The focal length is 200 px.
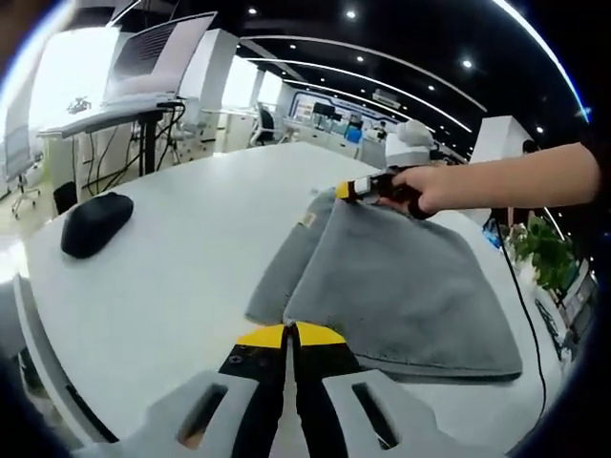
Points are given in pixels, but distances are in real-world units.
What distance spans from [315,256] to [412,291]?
114 millimetres

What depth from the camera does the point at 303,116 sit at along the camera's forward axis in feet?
18.629

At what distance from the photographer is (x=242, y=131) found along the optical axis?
2.919 meters

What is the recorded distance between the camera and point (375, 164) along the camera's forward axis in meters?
2.257

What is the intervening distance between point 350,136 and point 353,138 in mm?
63

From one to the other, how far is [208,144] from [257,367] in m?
4.344

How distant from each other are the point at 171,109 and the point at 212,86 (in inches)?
165.69

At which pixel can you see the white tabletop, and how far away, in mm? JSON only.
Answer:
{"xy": [181, 267], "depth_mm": 146}

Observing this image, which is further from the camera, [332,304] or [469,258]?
[469,258]

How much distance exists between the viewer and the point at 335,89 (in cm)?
512.7

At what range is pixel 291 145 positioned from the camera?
79.7 centimetres

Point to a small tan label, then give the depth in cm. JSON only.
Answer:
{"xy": [306, 218], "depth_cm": 27.1}

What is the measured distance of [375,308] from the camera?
0.156m

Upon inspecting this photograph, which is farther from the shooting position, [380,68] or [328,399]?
[380,68]

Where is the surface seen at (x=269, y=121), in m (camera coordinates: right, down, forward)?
(-0.366, -1.385, 2.242)

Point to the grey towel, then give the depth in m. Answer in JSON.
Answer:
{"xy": [401, 281], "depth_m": 0.195}

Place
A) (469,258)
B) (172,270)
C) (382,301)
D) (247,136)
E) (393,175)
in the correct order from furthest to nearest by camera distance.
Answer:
(247,136) > (469,258) > (393,175) > (382,301) > (172,270)

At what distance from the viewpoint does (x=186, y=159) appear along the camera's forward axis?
2.530 m

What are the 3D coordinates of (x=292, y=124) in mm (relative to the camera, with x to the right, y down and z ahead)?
(-100, -1683, 2838)

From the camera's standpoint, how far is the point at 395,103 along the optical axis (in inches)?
192.37
